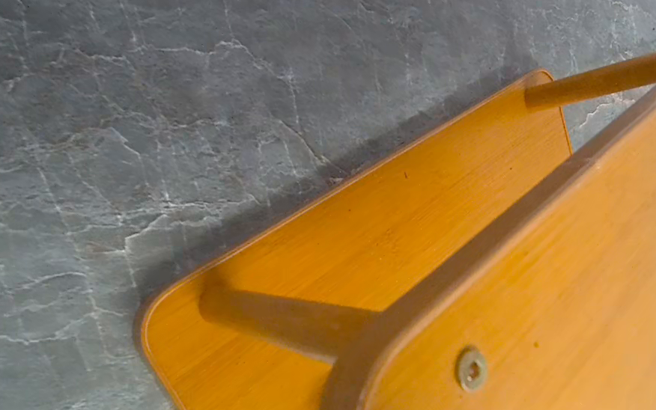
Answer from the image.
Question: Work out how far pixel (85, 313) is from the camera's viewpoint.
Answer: 18.8 centimeters

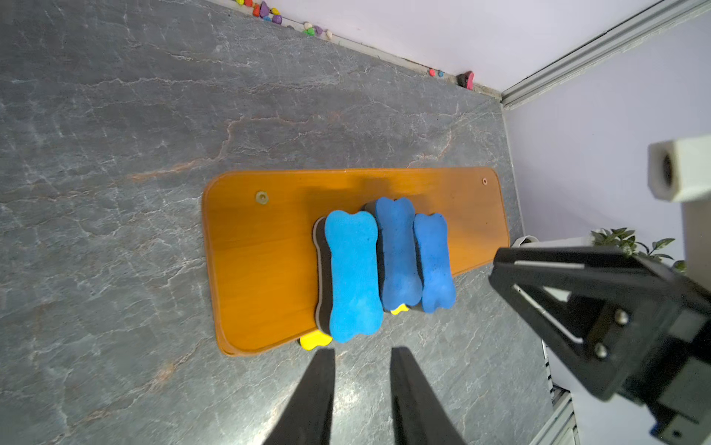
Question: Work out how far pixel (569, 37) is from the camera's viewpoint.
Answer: 48.8 centimeters

